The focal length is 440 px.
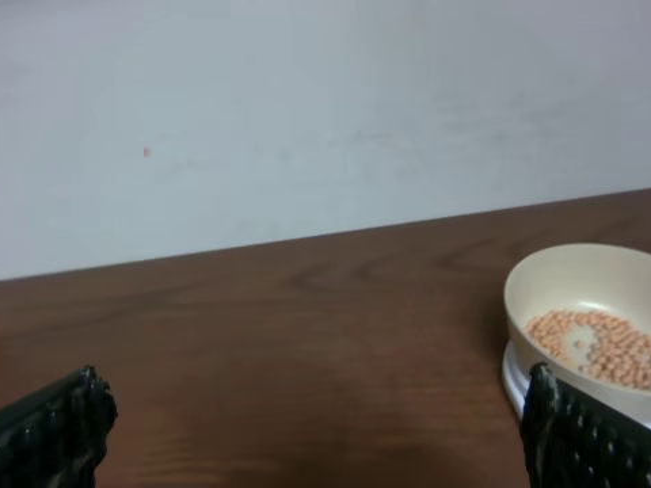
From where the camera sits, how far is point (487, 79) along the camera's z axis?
554 millimetres

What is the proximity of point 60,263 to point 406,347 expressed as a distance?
0.514m

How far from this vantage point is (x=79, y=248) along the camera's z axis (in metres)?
0.631

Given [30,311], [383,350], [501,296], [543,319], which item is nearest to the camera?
[543,319]

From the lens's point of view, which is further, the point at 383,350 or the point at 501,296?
the point at 501,296

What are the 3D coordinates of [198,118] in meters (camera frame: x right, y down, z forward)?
(-0.158, -0.156, 0.544)

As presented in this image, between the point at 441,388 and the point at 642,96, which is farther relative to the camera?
the point at 642,96

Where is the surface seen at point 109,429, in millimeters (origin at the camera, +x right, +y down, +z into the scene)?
(-49, 42, 99)

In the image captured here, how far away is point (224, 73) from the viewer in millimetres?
518

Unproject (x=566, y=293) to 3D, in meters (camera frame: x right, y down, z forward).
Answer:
(0.232, 0.048, 0.425)

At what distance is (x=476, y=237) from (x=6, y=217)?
64.9cm

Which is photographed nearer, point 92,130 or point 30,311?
point 92,130

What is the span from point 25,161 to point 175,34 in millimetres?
260

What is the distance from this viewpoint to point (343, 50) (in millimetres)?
518

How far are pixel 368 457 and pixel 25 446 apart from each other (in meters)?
0.349

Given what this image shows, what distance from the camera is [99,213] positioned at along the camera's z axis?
23.73 inches

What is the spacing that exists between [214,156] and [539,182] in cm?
46.2

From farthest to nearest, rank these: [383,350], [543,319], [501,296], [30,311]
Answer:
[30,311]
[501,296]
[383,350]
[543,319]

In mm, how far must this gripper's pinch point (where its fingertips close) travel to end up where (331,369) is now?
371

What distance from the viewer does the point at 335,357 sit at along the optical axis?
0.467m

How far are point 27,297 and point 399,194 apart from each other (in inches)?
21.41

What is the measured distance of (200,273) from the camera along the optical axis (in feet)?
2.014

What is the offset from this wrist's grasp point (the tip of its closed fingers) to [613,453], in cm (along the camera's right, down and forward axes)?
(4.9, 0.0, -2.4)

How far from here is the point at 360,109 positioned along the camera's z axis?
1.830 feet

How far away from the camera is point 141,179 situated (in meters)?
0.582

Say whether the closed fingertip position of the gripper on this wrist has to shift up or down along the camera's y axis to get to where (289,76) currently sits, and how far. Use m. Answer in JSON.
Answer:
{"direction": "up", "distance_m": 0.235}

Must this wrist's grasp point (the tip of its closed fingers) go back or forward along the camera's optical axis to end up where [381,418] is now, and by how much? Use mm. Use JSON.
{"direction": "forward", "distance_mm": 308}
